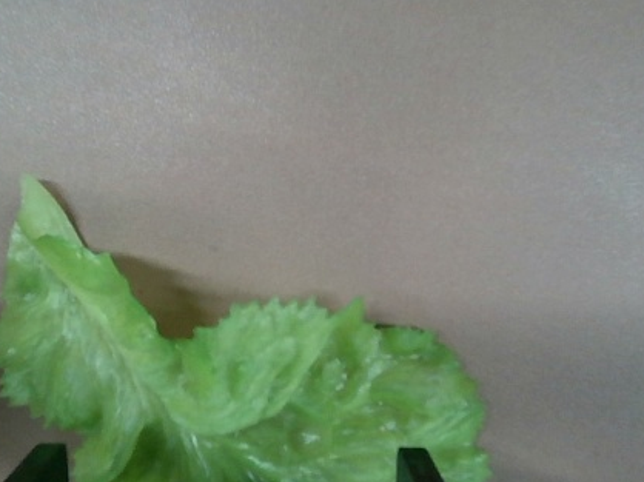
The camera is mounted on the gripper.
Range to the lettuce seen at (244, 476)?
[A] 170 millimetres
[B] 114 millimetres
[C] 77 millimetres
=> A
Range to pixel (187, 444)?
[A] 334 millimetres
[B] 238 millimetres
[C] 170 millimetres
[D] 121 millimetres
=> C
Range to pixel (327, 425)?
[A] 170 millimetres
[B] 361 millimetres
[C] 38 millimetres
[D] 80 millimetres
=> A
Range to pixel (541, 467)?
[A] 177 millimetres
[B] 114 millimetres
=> A
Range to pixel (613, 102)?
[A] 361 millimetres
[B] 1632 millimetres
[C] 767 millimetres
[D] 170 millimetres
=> D
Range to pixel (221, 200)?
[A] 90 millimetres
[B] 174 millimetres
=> B
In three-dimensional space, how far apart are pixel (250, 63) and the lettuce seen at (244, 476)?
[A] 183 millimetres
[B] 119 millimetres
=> B
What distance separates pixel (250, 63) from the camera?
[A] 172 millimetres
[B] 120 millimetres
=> A
